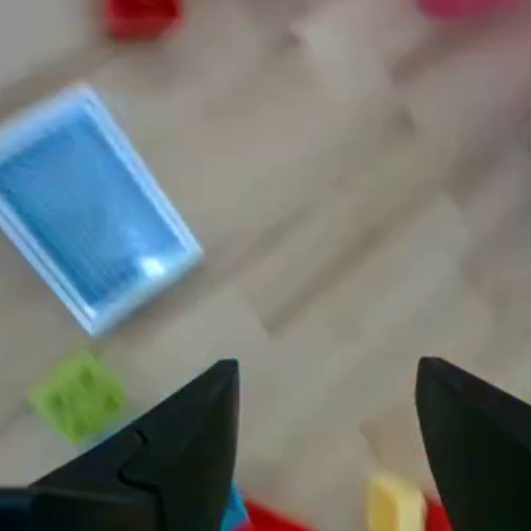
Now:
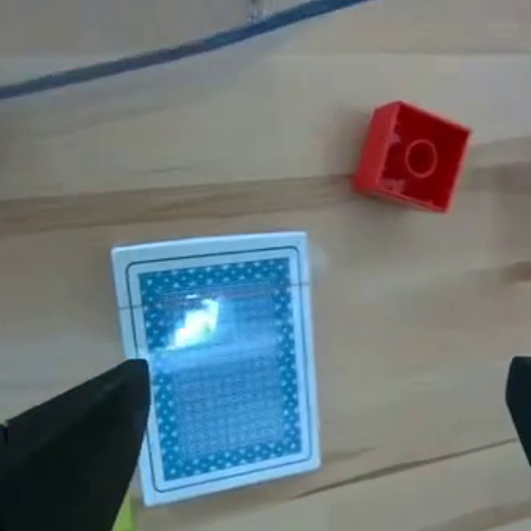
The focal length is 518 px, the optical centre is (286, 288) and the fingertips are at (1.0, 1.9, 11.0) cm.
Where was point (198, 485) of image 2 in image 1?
[124, 304]
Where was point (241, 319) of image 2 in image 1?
[81, 172]
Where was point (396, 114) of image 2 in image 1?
out of view
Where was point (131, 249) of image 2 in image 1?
out of view
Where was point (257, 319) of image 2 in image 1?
[93, 167]
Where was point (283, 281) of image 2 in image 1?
[94, 130]
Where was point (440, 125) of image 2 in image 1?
out of view
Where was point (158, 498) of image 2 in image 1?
[99, 326]
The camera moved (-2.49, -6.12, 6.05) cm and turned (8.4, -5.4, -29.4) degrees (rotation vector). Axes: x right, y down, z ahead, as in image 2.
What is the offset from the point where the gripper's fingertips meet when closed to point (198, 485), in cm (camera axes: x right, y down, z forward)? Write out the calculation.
Same point in image 1: (124, 304)
Lens distortion: small
Corrected for the turn = (124, 304) rotated by (-8.4, 5.4, 29.4) degrees = (168, 308)
Parallax in y = 308 - 485 = -177 px
Pixels from centre = 308 - 288 = 20 px
Depth = (focal length × move down - pixels from centre × move ahead) / parallax = (518 × (-6.12) - 20 × 6.05) / (-177) = (-3170.16 - 121) / (-177) = -3291.16 / (-177) = 18.6 cm
Right of the camera = (x - centre x) × depth / focal length = (198 - 286) × 18.6 / 518 = -3.2 cm
Down from the camera = (y - centre y) × depth / focal length = (485 - 288) × 18.6 / 518 = 7.1 cm
From the fingertips = (right, down, depth) - fingertips = (-3.2, 7.1, 18.6) - (1.0, 1.9, 11.0) = (-4.2, 5.2, 7.6) cm
If I closed now, would that point be between the fingertips? no
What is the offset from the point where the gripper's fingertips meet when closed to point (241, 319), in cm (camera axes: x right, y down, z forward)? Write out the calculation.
Same point in image 1: (81, 172)
Lens distortion: small
Corrected for the turn = (81, 172) rotated by (-8.4, 5.4, 29.4) degrees = (198, 180)
Parallax in y = 180 - 319 = -139 px
Pixels from centre = 180 - 288 = -108 px
Depth = (focal length × move down - pixels from centre × move ahead) / parallax = (518 × (-6.12) - (-108) × 6.05) / (-139) = (-3170.16 - (-653.4)) / (-139) = -2516.76 / (-139) = 18.1 cm
Right of the camera = (x - centre x) × depth / focal length = (241 - 286) × 18.1 / 518 = -1.6 cm
Down from the camera = (y - centre y) × depth / focal length = (319 - 288) × 18.1 / 518 = 1.1 cm
From the fingertips = (right, down, depth) - fingertips = (-1.6, 1.1, 18.1) - (1.0, 1.9, 11.0) = (-2.6, -0.8, 7.1) cm
If I closed now, would that point be between the fingertips? no
